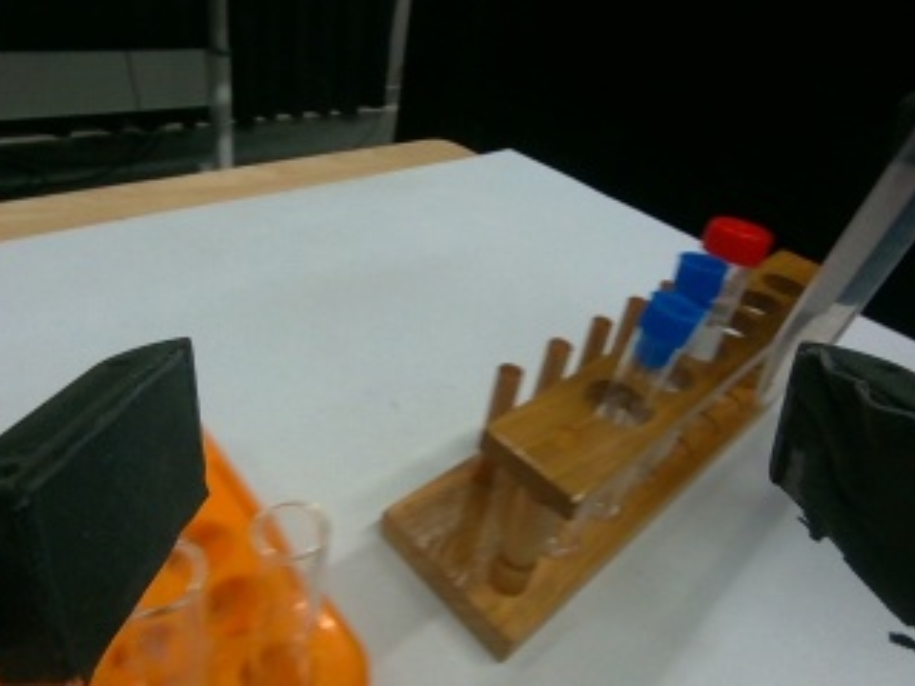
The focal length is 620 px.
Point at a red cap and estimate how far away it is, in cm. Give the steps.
Location: (739, 238)
Edge pixels: (707, 225), (765, 254)
Size in the image = √((765 − 707)² + (254 − 225)²) = 65 px
True size ≈ 2.2 cm
Distance = focal length × true size ÷ size in the image = 620 × 2.2 ÷ 65 = 21.0 cm
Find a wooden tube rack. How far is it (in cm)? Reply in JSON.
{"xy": [501, 573], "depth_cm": 21.4}
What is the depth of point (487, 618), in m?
0.210
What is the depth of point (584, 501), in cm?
16.8
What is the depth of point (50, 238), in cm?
38.4
